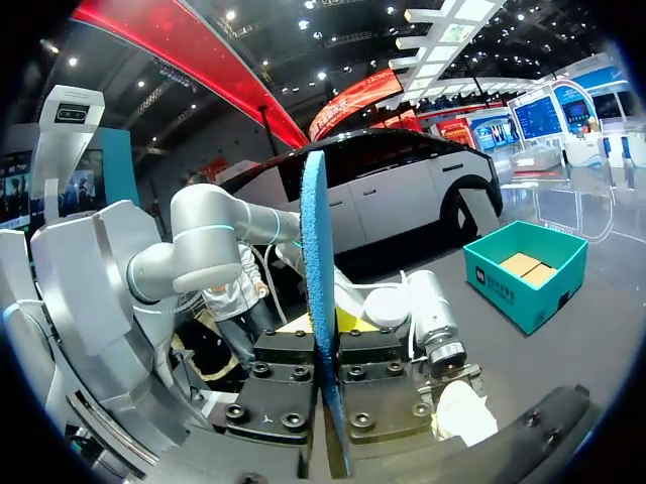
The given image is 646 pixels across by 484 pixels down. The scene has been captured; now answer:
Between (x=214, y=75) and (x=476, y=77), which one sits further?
(x=476, y=77)

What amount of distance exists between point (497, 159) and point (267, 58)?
6759 mm

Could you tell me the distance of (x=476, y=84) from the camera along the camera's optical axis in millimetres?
4659

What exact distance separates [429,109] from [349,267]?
6072 millimetres

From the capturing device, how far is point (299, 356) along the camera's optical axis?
0.075m

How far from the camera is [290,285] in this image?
2.741 m

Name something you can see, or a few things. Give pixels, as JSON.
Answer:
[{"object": "insole", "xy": [315, 304]}]

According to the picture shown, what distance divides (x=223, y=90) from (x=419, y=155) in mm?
5334

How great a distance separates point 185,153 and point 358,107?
214.55 inches

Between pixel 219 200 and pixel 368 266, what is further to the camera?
pixel 368 266

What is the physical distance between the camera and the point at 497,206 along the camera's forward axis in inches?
96.96

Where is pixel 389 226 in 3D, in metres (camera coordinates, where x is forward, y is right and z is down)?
(2.593, 0.762, -0.076)

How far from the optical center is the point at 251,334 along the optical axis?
4.062 ft

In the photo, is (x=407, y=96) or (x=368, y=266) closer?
(x=368, y=266)

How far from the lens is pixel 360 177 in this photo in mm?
2522

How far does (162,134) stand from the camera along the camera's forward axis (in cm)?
468.7

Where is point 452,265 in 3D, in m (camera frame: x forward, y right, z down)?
(0.812, 0.543, 0.145)

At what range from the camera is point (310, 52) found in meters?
4.179
